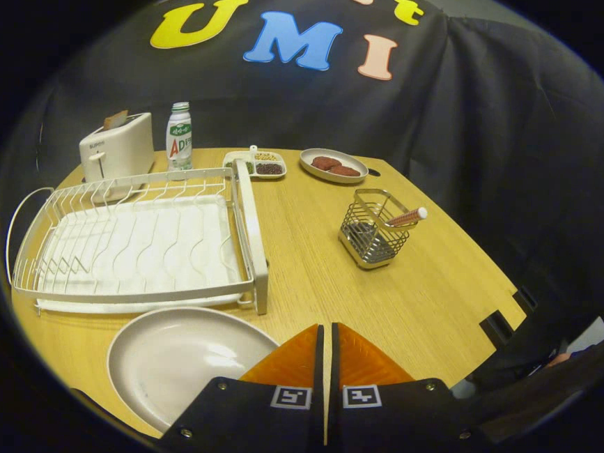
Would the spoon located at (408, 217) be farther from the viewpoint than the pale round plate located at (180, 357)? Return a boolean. true
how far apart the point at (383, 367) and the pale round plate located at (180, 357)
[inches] about 7.8 in
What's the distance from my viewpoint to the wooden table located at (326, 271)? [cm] about 32.2 cm
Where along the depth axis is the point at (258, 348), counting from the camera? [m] about 0.183 m
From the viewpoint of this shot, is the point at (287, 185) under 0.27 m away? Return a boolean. false
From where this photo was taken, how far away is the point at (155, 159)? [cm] about 50.2 cm
